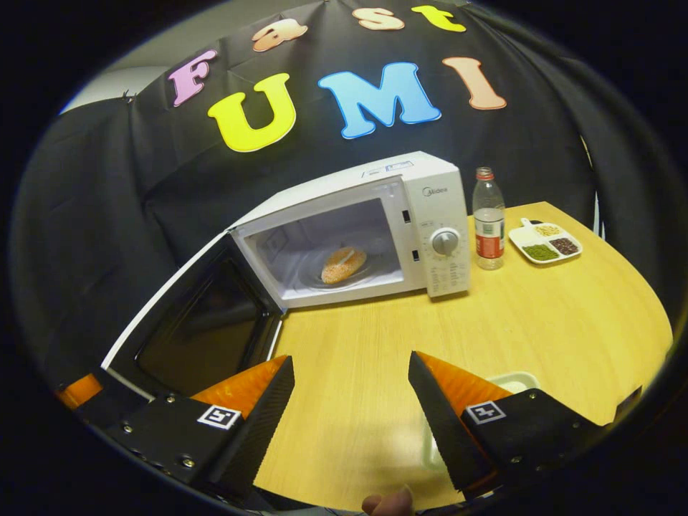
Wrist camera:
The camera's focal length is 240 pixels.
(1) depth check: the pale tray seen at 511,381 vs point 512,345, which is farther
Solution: point 512,345
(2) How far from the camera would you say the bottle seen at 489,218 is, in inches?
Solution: 13.8 in
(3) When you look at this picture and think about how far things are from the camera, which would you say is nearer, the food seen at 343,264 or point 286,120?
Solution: the food seen at 343,264
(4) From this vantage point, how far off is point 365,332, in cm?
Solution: 38.6 cm
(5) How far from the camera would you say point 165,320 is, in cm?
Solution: 20.7 cm
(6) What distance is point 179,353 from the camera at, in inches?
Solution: 8.2 in
